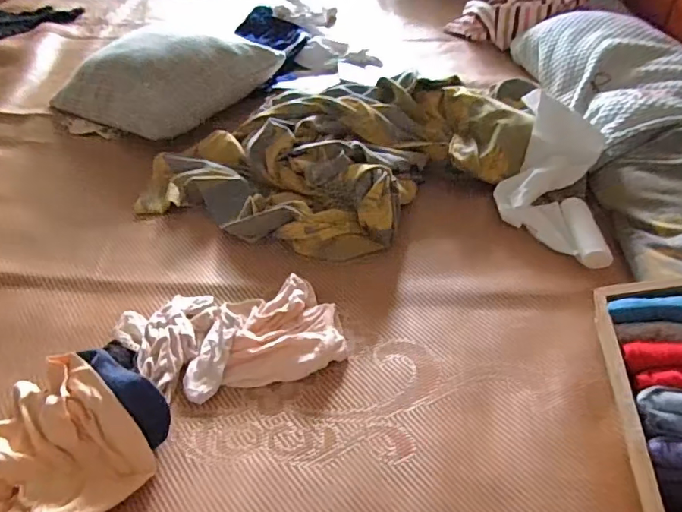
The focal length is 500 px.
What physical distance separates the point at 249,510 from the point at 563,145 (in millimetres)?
783

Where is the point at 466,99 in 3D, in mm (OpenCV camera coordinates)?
(247, -308, 995)

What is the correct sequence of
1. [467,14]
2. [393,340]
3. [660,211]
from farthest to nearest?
[467,14] → [660,211] → [393,340]

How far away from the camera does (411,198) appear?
89.0 centimetres

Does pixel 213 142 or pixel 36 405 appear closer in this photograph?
pixel 36 405

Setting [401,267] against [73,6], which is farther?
[73,6]

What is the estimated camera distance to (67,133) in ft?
3.64

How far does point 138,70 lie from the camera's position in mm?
1080

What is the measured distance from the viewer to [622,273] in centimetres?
77.2

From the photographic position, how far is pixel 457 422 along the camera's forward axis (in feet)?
2.02

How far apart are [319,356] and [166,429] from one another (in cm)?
20.4

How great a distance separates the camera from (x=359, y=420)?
0.62m

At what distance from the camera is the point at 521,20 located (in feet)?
4.36

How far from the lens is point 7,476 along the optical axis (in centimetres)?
51.5

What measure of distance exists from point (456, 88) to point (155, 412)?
32.18 inches

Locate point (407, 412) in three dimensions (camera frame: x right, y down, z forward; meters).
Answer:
(0.082, 0.193, 0.624)

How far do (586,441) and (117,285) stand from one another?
696mm

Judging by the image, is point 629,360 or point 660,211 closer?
point 629,360

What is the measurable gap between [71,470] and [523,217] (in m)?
0.74

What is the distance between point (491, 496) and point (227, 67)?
0.99m

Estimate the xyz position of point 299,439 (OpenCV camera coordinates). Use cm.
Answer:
(-5.0, 21.9, 60.2)

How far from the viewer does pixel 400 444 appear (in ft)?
1.95

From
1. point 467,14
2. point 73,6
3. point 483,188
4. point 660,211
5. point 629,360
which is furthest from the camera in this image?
point 73,6
